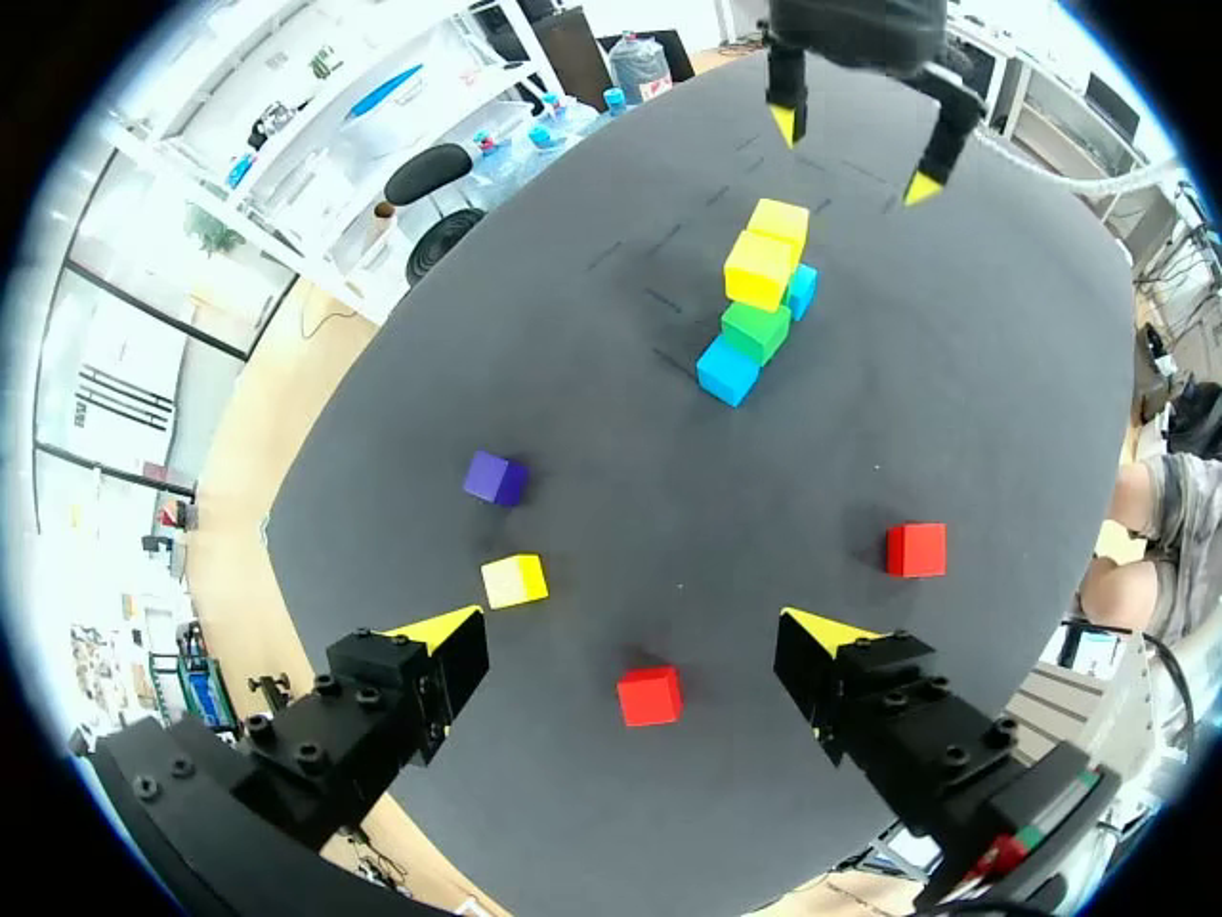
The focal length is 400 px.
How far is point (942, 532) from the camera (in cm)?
18.0
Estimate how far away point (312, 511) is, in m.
0.36
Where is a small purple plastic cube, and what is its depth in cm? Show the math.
Pixel: (493, 480)
Endpoints: (490, 504), (503, 458)
Apparent size = sqrt((503 - 490)**2 + (504 - 458)**2) = 48 px
Physical size ~ 3.2 cm
Depth = focal length * physical size / apparent size = 400 * 3.2 / 48 = 26.7 cm
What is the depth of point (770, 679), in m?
0.22
